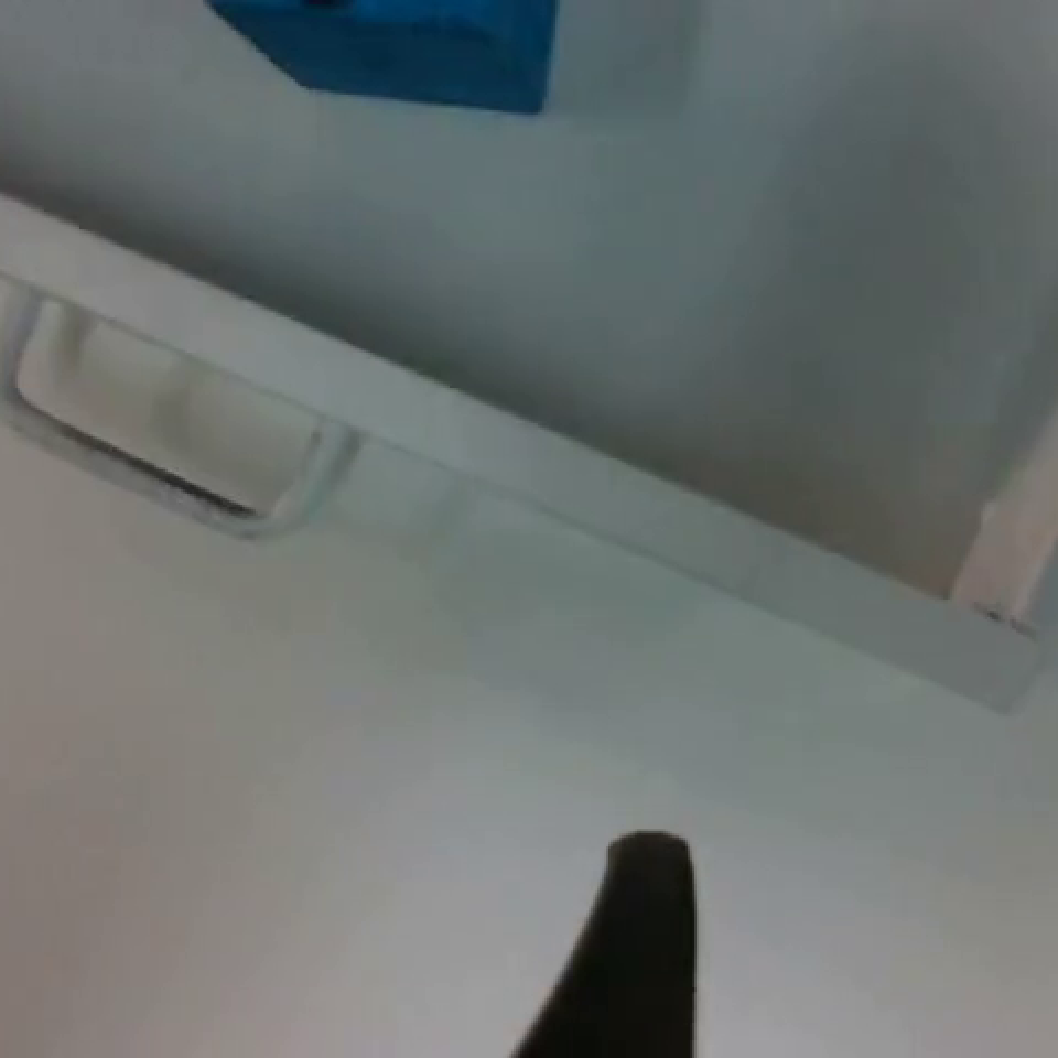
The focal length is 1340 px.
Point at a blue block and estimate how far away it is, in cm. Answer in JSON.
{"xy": [463, 54], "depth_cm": 23.9}
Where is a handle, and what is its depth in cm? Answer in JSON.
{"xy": [331, 450], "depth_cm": 27.3}
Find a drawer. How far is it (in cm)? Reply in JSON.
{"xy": [796, 314], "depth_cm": 26.8}
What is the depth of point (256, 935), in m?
0.272
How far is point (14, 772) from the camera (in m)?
0.277
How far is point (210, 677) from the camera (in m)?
0.275
